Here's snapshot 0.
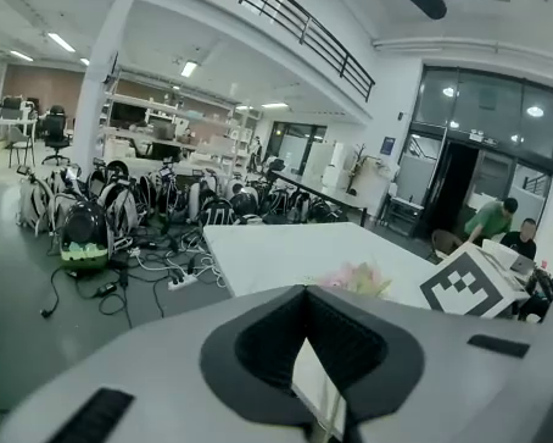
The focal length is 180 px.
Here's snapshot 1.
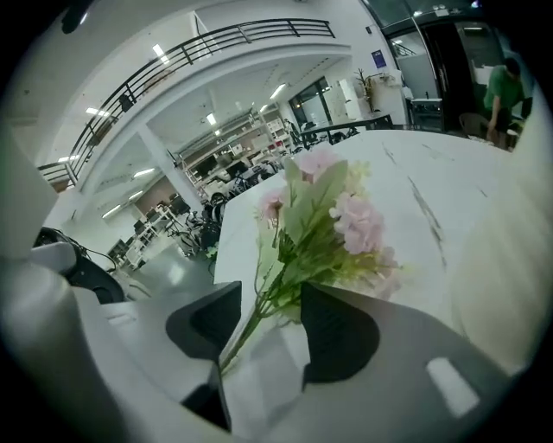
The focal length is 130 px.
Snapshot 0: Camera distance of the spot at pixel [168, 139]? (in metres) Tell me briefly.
The spot at pixel [168, 139] sits about 2.12m away.
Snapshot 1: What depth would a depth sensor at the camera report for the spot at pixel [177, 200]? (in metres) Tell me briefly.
I'd estimate 4.21m.
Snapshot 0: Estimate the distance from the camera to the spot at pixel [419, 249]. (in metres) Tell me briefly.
Roughly 2.99m from the viewpoint.
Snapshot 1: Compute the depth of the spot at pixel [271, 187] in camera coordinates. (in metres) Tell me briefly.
Close to 0.39m.
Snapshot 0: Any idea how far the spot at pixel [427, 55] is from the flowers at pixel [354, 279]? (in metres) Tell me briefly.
My estimate is 5.60m.
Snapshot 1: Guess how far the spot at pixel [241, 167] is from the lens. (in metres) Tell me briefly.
Maybe 3.04m.
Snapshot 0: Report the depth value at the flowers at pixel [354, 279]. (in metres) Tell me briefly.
The flowers at pixel [354, 279] sit about 0.29m away.
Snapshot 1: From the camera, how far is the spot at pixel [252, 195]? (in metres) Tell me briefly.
It's roughly 0.41m from the lens.
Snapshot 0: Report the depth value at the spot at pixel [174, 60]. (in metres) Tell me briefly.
2.90m, roughly.
